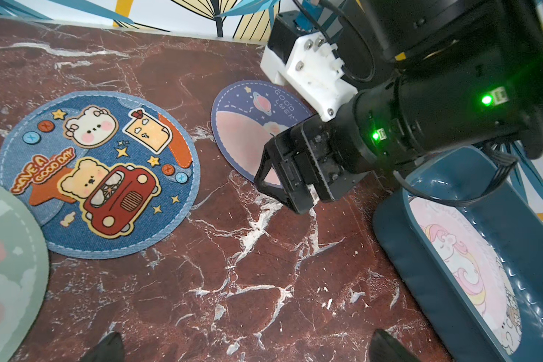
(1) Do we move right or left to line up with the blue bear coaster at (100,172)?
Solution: Left
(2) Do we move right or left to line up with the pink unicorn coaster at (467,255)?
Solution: Right
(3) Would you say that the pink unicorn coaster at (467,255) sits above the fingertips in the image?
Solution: Yes
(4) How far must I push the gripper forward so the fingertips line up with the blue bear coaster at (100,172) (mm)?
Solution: Around 171 millimeters
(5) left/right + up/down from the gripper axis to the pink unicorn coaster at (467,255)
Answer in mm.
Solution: Right by 323 millimeters, down by 143 millimeters
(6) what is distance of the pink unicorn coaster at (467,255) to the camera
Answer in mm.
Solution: Around 361 millimeters
